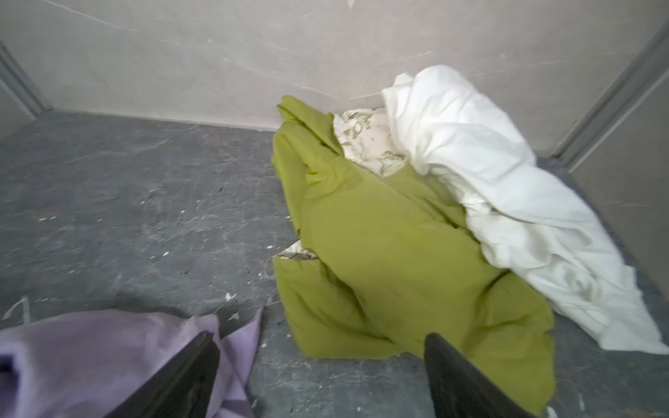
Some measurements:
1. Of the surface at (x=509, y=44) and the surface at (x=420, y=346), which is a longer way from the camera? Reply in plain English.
I think the surface at (x=509, y=44).
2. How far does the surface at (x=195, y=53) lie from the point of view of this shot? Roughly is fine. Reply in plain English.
It's about 45 cm away.
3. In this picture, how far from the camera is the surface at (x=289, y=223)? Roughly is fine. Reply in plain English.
Close to 34 cm.
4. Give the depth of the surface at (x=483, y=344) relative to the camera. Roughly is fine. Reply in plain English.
About 21 cm from the camera.
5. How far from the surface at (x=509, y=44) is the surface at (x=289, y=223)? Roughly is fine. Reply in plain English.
My estimate is 43 cm.
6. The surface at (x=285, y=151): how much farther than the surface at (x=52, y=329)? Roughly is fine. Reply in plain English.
By about 17 cm.
